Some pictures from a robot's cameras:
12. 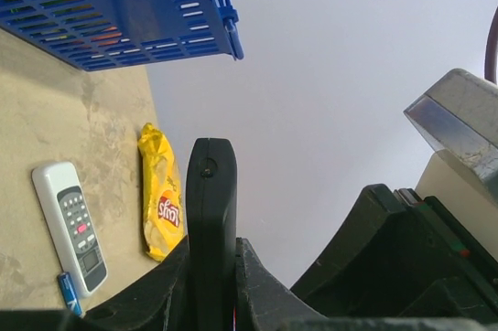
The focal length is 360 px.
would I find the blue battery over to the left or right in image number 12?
Left.
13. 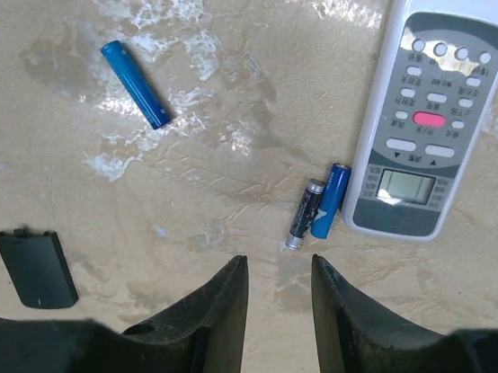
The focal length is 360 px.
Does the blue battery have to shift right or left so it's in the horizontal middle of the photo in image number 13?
Right.
